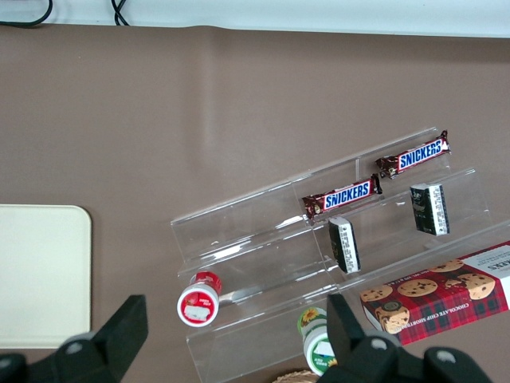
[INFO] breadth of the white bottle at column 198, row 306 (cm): 5.1
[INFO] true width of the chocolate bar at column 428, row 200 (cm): 4.6
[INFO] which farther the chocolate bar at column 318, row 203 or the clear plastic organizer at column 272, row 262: clear plastic organizer
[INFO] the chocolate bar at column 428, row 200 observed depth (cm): 45.3
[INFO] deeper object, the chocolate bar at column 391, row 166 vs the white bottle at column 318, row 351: chocolate bar
